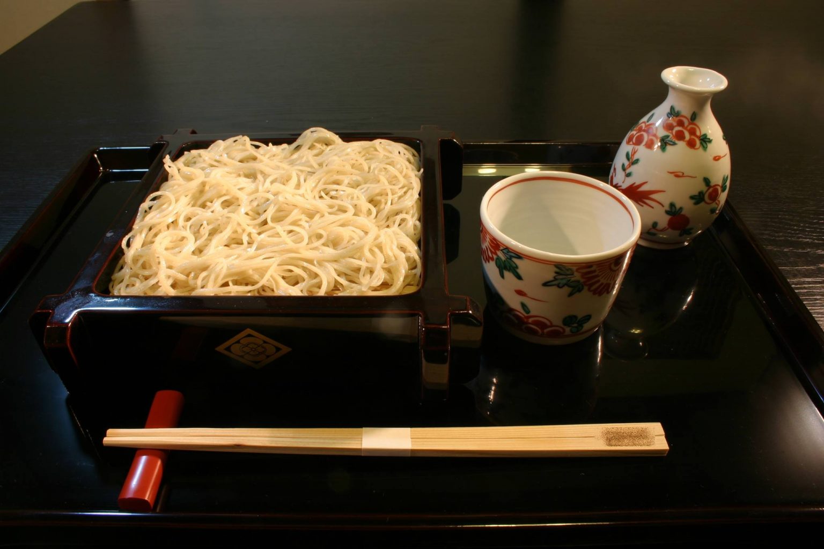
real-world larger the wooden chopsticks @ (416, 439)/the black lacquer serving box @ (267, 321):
the wooden chopsticks
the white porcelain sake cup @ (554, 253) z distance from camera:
14.8 inches
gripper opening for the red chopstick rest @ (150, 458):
0.5 inches
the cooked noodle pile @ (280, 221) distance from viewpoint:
15.9 inches
